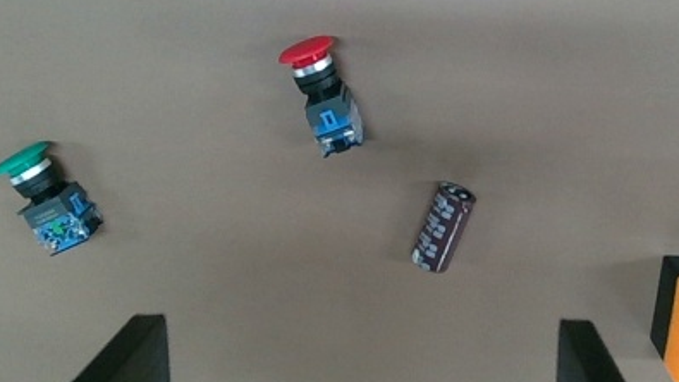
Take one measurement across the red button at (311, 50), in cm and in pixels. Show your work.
True size ≈ 3.8 cm
Opposite edges: (280, 63), (333, 42)
Size in pixels = √((333 − 280)² + (63 − 42)²) = 57 px
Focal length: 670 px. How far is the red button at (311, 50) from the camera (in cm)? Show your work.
Distance from the camera = focal length × true size ÷ size in pixels = 670 × 3.8 ÷ 57 = 44.7 cm
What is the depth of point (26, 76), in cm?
48.3
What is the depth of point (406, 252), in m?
0.518
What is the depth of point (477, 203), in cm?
50.8
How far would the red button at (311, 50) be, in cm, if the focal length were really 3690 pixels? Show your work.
Distance from the camera = focal length × true size ÷ size in pixels = 3690 × 3.8 ÷ 57 = 246.0 cm
